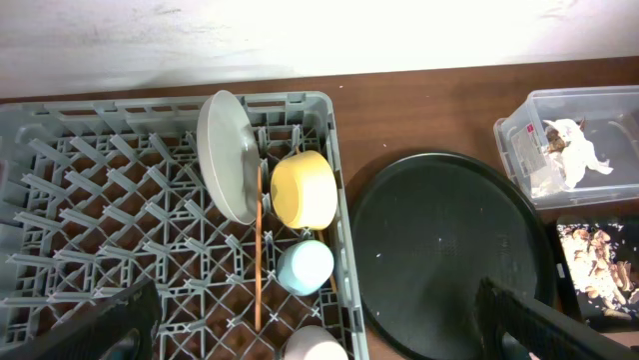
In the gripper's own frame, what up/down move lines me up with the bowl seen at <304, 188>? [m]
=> It's 0.125m down.
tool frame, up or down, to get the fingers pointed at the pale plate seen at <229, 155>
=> It's down.
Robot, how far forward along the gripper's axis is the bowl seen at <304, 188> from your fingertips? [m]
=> Estimated 0.309m.
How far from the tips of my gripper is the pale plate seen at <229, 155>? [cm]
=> The gap is 41.4cm.
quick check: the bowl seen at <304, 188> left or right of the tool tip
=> Left, no doubt.
